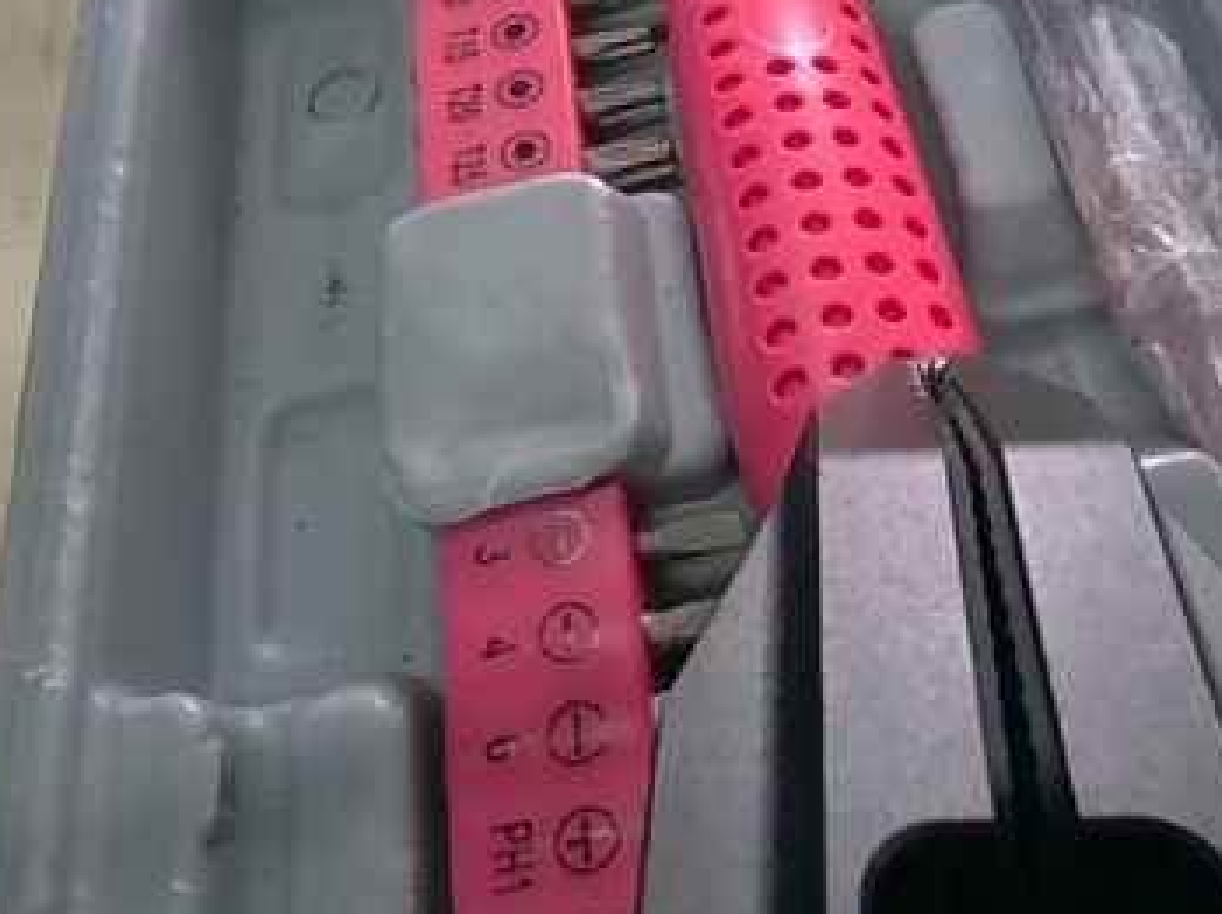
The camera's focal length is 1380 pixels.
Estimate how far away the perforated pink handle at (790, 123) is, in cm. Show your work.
Real size: about 2.0 cm
Edges: (685, 145), (898, 101)
Size in pixels = sqrt((898 - 685)^2 + (145 - 101)^2) = 217 px
Depth = focal length * real size / size in pixels = 1380 * 2.0 / 217 = 12.7 cm
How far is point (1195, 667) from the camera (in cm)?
6.6
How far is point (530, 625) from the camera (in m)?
0.107
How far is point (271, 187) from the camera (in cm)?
14.5
